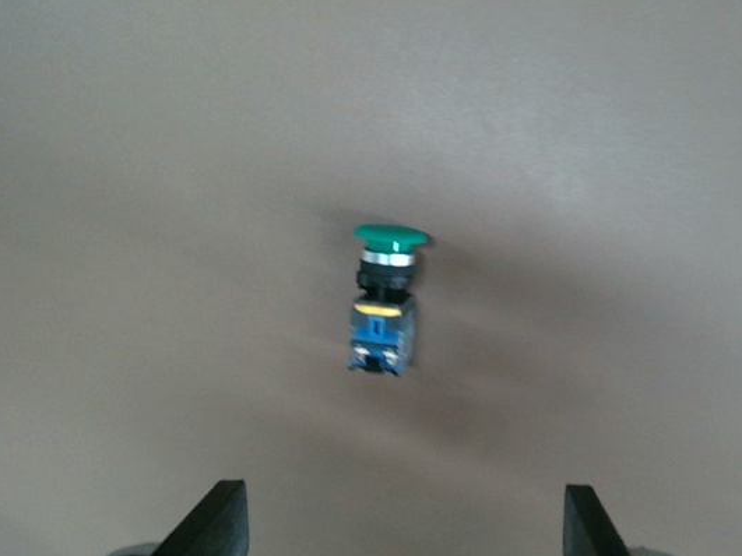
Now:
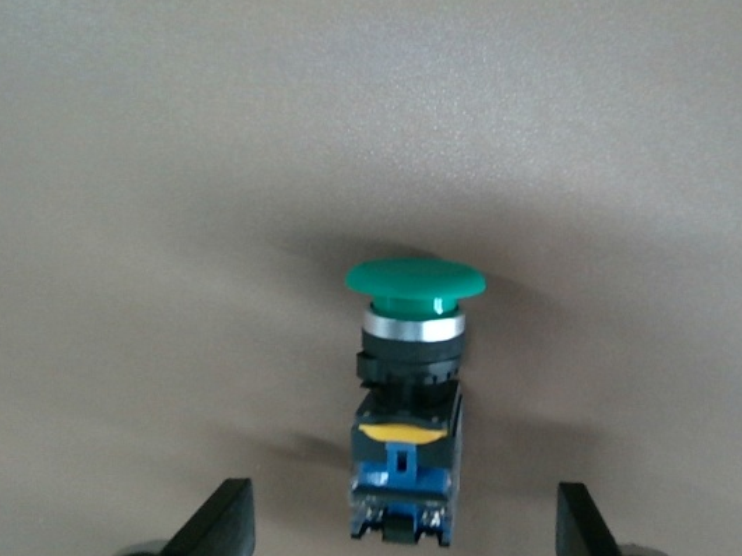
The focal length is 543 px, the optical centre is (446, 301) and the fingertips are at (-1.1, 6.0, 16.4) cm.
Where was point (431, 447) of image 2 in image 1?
[391, 320]
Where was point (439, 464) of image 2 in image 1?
[395, 328]
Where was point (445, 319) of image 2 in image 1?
[402, 254]
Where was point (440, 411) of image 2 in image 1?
[398, 303]
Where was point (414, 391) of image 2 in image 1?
[385, 292]
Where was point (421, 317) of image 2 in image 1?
[389, 252]
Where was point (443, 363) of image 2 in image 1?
[400, 278]
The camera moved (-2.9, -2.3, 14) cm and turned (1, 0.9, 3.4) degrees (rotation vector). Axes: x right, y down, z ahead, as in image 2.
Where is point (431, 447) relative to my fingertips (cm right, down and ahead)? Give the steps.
In image 1: (391, 320)
Lens distortion: small
Without the rotation = (391, 320) rotated by (-1, -0.9, -3.4) degrees = (384, 333)
Shift in y = 333 - 447 = -114 px
Pixels from centre = 333 - 301 = 32 px
Depth = (focal length · move down - pixels from centre · move ahead) / shift = (543 · (-2.3) - 32 · 14) / (-114) = (-1248.9 - 448) / (-114) = -1696.9 / (-114) = 14.9 cm
Right of the camera = (x - centre x) · depth / focal length = (431 - 446) · 14.9 / 543 = -0.4 cm
Down from the camera = (y - centre y) · depth / focal length = (447 - 301) · 14.9 / 543 = 4.0 cm
Offset = (right, down, depth) - fingertips = (-0.4, 4.0, 14.9) - (-1.1, 6.0, 16.4) = (0.7, -2.0, -1.5) cm
Is that point where the fingertips would close? no
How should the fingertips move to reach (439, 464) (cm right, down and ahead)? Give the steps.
In image 1: (395, 328)
Lens distortion: small
Without the rotation = (395, 328) rotated by (-1, -0.9, -3.4) degrees = (388, 341)
Shift in y = 341 - 464 = -123 px
Pixels from centre = 341 - 301 = 40 px
Depth = (focal length · move down - pixels from centre · move ahead) / shift = (543 · (-2.3) - 40 · 14) / (-123) = (-1248.9 - 560) / (-123) = -1808.9 / (-123) = 14.7 cm
Right of the camera = (x - centre x) · depth / focal length = (439 - 446) · 14.7 / 543 = -0.2 cm
Down from the camera = (y - centre y) · depth / focal length = (464 - 301) · 14.7 / 543 = 4.4 cm
Offset = (right, down, depth) - fingertips = (-0.2, 4.4, 14.7) - (-1.1, 6.0, 16.4) = (0.9, -1.6, -1.7) cm
Is that point where the fingertips would close? maybe
